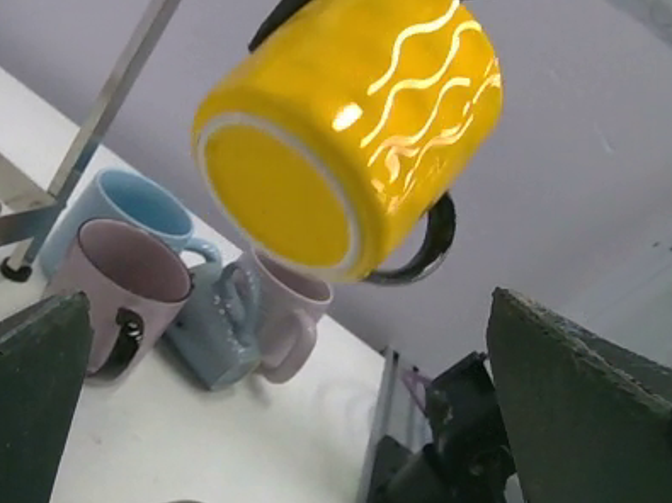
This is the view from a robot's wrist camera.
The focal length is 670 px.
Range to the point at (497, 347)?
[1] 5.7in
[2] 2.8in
[1]
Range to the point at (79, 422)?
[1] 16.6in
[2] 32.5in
[1]
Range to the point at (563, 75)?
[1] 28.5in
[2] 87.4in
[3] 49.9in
[1]
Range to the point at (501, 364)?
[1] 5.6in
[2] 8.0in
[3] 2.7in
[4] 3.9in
[1]
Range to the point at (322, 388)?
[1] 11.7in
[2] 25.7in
[2]
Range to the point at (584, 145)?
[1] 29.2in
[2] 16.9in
[1]
